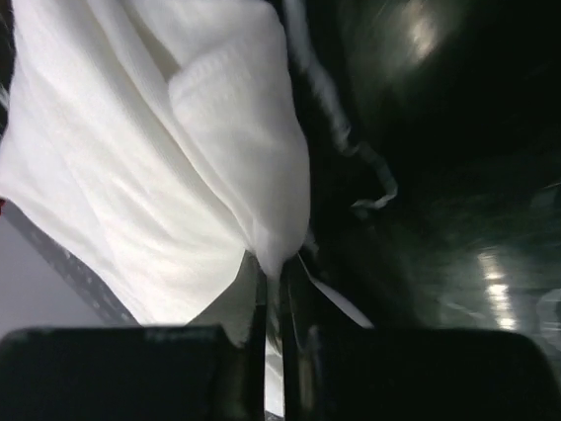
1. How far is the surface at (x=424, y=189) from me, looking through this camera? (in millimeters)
103 mm
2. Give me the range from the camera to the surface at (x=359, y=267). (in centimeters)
14.4 cm
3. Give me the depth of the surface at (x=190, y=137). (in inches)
5.1 in
